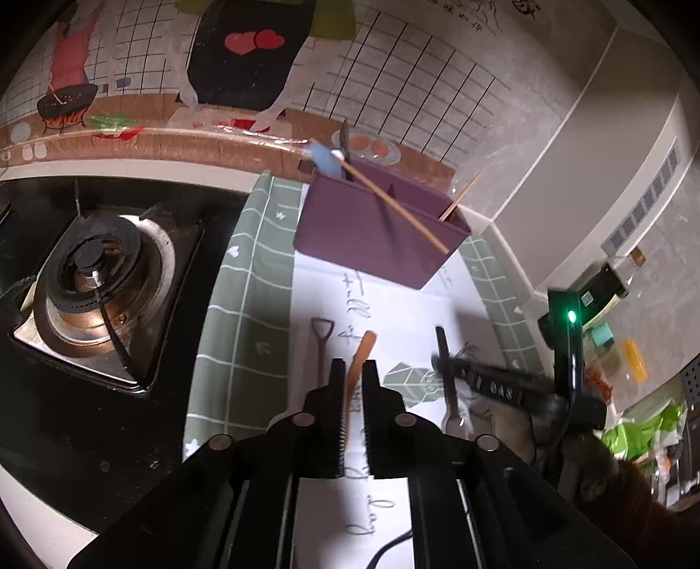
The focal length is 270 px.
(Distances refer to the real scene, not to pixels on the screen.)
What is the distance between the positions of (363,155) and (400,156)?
6.3 centimetres

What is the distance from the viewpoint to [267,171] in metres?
0.370

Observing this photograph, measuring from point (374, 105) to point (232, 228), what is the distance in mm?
271

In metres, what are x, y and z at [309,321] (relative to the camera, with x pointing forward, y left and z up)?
(0.259, 0.041, -0.025)

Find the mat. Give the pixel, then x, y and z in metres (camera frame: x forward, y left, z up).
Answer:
(245, 307), at (0.227, 0.094, -0.010)

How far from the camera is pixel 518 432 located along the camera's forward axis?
0.263 m

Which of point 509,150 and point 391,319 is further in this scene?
point 509,150

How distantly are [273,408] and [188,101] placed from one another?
1.423ft

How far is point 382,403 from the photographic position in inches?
3.61

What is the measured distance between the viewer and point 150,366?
6.30 inches

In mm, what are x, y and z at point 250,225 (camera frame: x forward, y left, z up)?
(284, 114, 81)

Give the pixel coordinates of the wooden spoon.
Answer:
(360,360)

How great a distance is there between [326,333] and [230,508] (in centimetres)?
21.2

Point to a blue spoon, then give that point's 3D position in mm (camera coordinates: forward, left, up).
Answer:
(326, 160), at (234, 23, 130)

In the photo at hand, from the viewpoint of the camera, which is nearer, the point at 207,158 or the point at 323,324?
the point at 323,324

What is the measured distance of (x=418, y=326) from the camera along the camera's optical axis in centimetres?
31.2

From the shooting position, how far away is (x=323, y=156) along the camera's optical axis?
0.231 meters

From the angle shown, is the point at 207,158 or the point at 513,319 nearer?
the point at 207,158

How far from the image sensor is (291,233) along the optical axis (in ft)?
1.074

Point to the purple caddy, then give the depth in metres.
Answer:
(372, 228), 0.277 metres

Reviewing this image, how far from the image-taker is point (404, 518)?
0.549 ft
